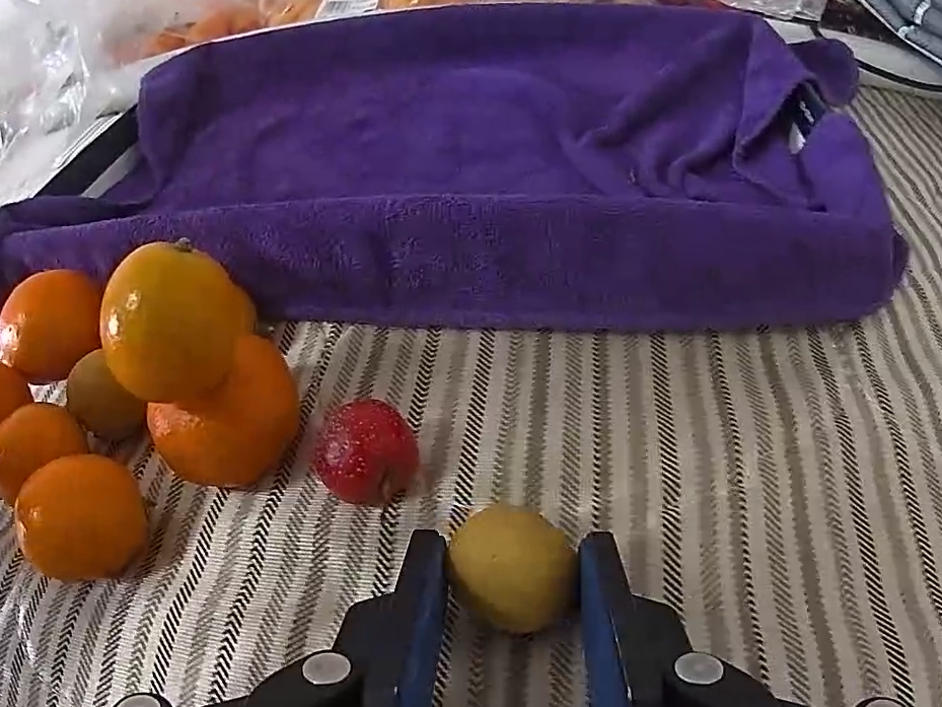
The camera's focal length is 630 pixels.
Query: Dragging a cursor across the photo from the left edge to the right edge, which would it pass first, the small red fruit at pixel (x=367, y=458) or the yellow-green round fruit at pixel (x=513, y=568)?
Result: The small red fruit
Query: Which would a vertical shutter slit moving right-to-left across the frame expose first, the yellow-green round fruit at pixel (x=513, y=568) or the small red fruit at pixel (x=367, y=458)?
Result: The yellow-green round fruit
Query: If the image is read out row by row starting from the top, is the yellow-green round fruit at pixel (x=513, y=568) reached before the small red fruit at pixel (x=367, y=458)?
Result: No
